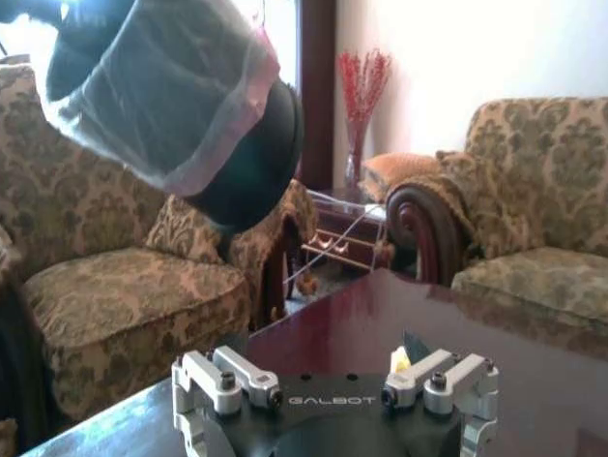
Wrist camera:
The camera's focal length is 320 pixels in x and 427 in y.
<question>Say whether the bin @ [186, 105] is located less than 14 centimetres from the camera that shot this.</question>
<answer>nope</answer>
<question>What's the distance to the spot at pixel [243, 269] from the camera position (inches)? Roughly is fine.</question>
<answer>Roughly 44 inches from the viewpoint.</answer>
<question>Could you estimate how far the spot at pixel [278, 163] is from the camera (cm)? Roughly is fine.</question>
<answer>46 centimetres.</answer>
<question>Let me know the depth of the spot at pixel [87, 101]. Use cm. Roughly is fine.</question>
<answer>30 centimetres from the camera.</answer>
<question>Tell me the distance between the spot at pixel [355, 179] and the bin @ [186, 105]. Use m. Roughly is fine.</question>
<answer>It comes to 2.05 metres.</answer>
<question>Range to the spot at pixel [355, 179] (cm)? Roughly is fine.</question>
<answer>I'd say 231 centimetres.</answer>
